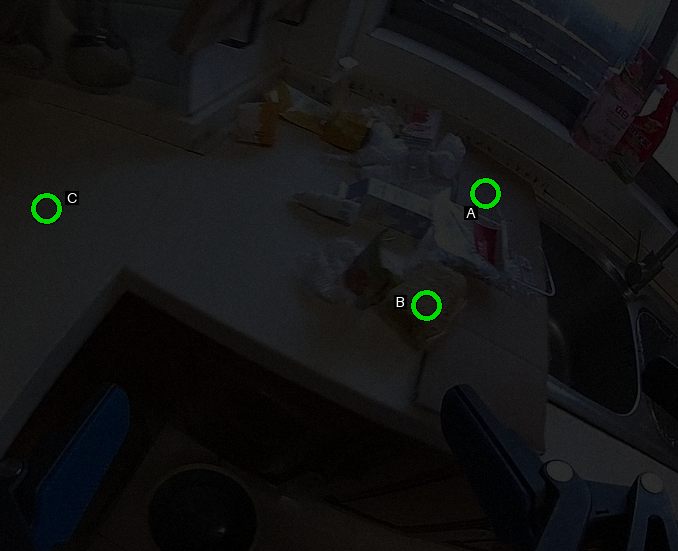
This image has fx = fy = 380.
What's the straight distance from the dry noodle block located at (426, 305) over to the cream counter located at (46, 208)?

0.404m

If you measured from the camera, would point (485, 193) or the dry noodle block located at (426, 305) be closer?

the dry noodle block located at (426, 305)

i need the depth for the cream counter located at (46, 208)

0.321m

